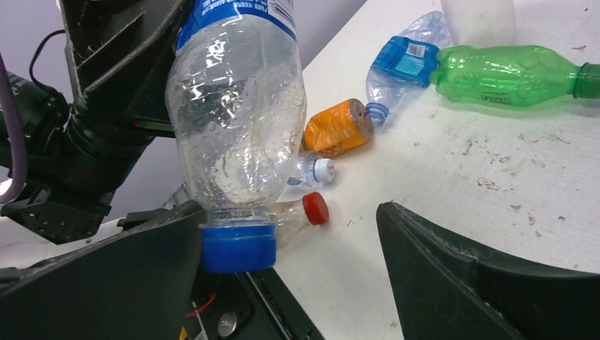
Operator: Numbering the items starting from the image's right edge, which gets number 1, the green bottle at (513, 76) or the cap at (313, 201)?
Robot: The green bottle
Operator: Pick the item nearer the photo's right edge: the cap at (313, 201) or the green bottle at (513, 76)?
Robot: The green bottle
